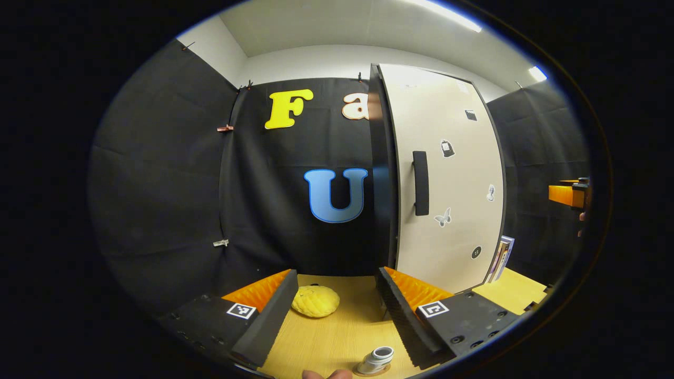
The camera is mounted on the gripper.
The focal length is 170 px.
**What's the camera's distance to the surface at column 418, row 130?
1) 52.0 cm
2) 35.3 cm**
2

**What's the camera depth reading for the surface at column 321, row 190?
1) 140.6 cm
2) 49.5 cm
3) 83.4 cm**
3

**How do the surface at column 356, row 270 and the surface at column 395, row 128 compare, which is closer to the camera?
1) the surface at column 356, row 270
2) the surface at column 395, row 128**
2

**Which is closer to the camera if you compare the surface at column 394, row 151 and the surface at column 285, row 232?
1) the surface at column 394, row 151
2) the surface at column 285, row 232**
1

**the depth at the surface at column 221, row 199?
1) 53.4 cm
2) 76.1 cm**
2

**how far the surface at column 395, row 128 from the surface at column 356, row 270
1) 117.9 cm
2) 82.1 cm
3) 169.4 cm**
2

